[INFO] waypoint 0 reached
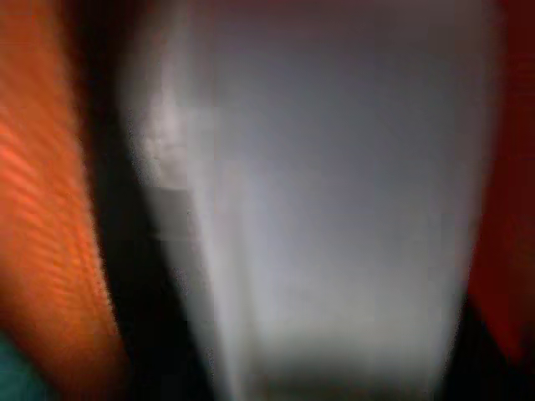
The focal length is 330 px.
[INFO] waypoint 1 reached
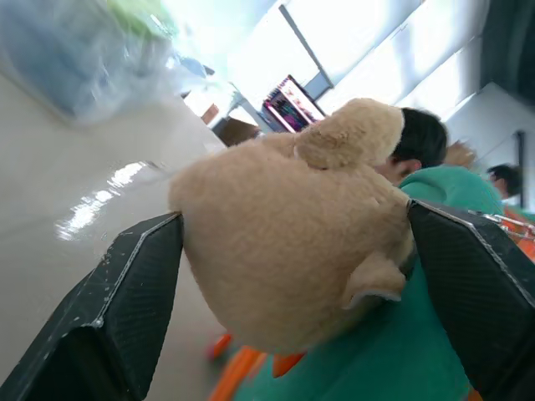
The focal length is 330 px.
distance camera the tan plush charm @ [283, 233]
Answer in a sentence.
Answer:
The camera is 9.6 cm from the tan plush charm @ [283, 233].
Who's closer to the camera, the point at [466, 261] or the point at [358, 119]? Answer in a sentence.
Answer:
The point at [466, 261] is the nearer one.
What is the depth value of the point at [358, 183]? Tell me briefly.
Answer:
10.5 cm.
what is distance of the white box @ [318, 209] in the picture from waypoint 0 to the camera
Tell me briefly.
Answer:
About 7.6 cm.
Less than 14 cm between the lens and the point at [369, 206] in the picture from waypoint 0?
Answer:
yes
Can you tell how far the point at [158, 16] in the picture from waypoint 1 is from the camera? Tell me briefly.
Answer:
Roughly 45.1 cm.
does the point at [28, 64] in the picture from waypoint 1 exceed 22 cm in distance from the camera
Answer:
yes
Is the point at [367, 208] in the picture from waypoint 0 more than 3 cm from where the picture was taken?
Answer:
yes
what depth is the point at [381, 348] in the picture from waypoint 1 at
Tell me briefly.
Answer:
Somewhere near 8.8 cm.
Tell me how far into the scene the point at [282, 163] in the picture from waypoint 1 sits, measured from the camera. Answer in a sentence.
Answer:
It's 10.7 cm away.
